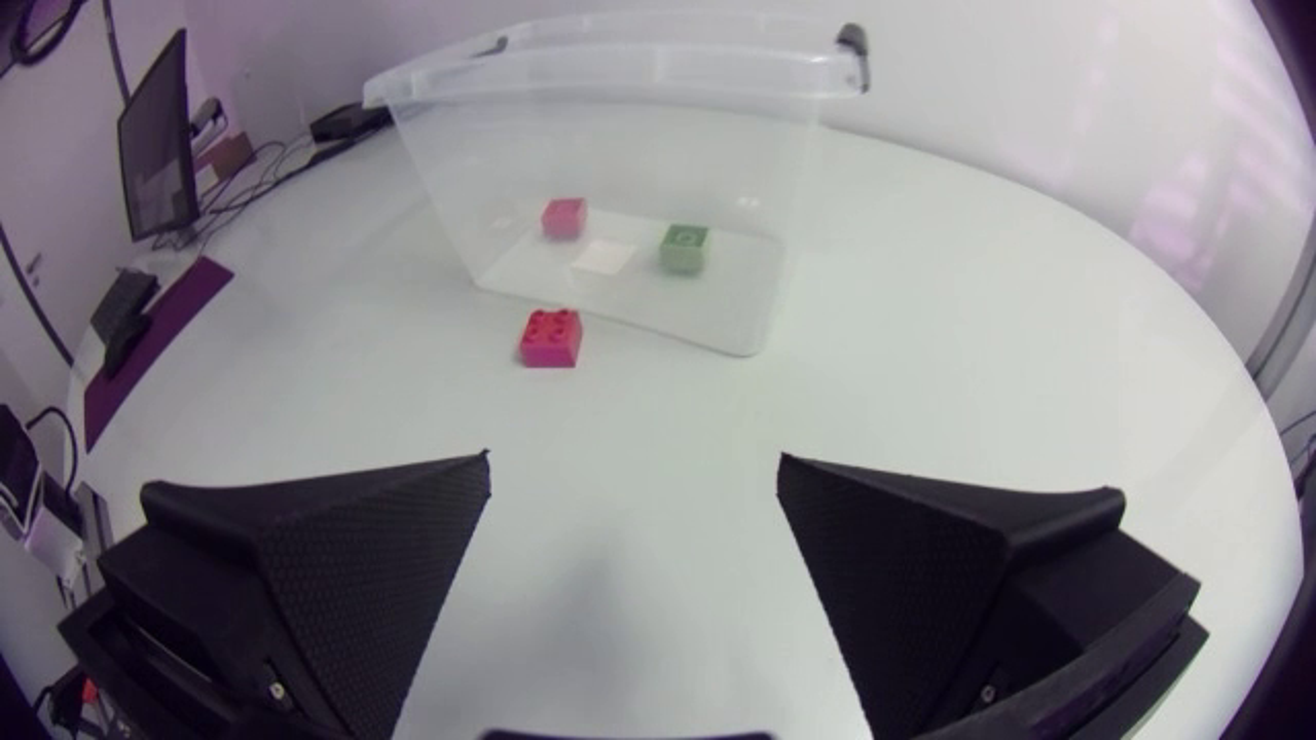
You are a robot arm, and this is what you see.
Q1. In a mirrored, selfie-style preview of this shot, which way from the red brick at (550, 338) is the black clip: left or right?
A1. left

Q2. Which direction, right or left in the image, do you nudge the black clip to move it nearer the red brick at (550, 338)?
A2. left

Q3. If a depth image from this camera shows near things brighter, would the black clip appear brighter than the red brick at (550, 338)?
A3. yes

